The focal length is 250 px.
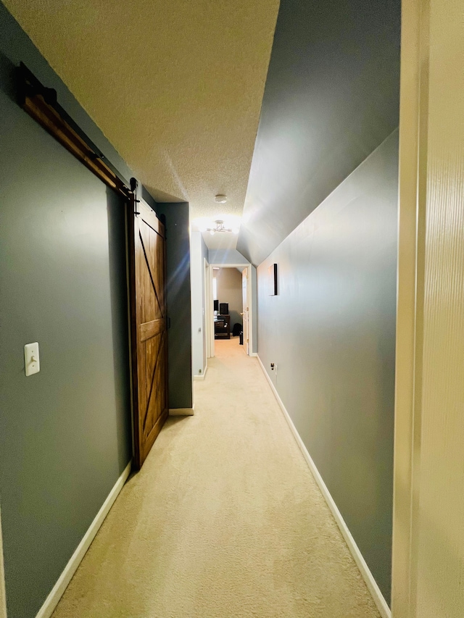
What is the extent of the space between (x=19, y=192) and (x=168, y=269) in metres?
1.91

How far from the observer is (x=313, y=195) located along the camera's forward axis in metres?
1.76

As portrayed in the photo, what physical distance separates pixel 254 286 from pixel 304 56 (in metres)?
5.10

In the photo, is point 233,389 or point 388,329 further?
point 233,389

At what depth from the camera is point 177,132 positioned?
5.15 feet

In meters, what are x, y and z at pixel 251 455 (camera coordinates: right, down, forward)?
(0.17, 1.26, 2.19)

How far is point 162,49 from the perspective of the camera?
1.06 m

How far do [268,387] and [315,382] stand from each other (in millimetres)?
2073

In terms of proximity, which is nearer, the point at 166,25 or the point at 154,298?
the point at 166,25

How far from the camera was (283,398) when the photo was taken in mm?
3035

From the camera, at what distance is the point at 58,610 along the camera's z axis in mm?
1098

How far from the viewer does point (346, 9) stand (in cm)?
77

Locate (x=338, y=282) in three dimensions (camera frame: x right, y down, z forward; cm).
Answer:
(63, -15, 149)

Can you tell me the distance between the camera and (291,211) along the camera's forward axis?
2.24 m

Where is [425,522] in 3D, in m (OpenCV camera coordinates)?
(0.36, 0.39, 0.47)

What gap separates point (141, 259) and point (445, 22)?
1.98m

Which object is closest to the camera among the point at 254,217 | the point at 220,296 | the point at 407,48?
the point at 407,48

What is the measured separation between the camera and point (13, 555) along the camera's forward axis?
2.99 ft

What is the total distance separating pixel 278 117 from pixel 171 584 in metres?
2.39

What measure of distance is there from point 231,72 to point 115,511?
2.52m

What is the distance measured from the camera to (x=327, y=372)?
1680mm

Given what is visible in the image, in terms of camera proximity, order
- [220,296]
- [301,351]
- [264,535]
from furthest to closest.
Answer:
[220,296], [301,351], [264,535]

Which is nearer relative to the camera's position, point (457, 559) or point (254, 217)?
point (457, 559)
